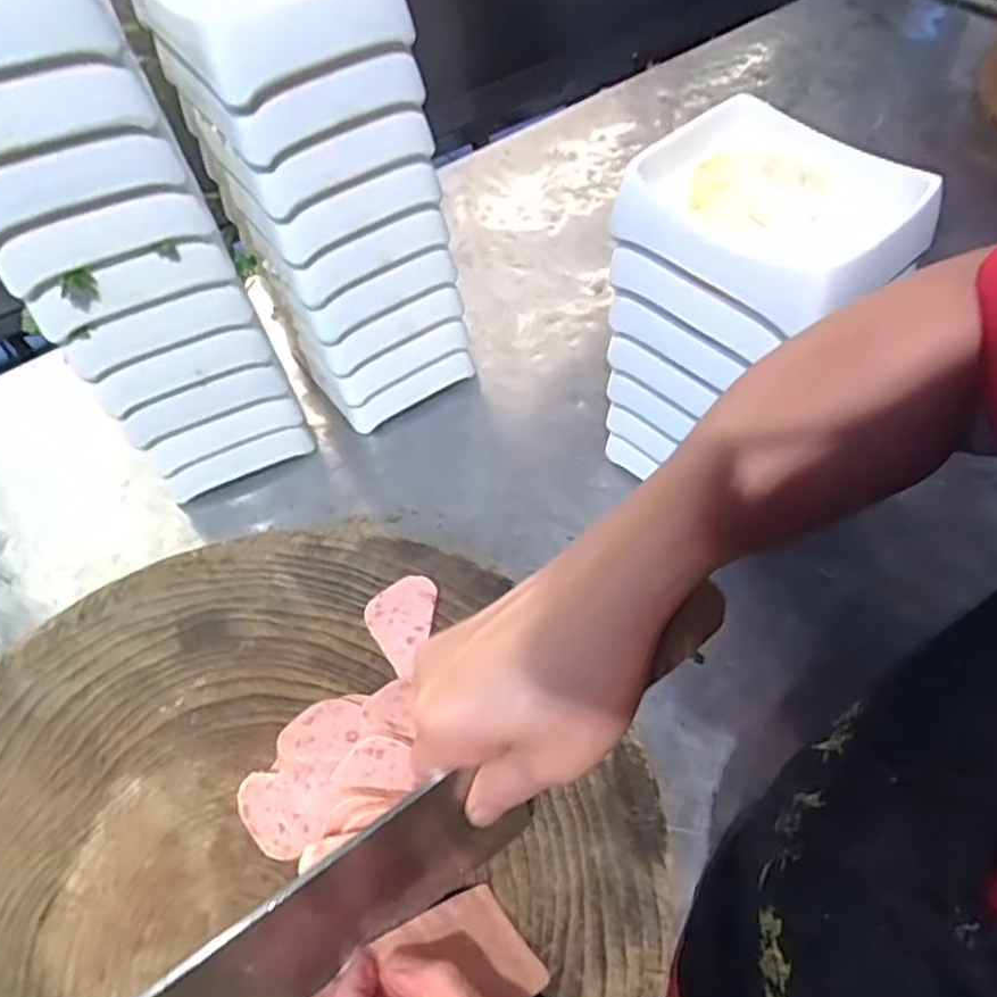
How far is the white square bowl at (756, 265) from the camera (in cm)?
43.7
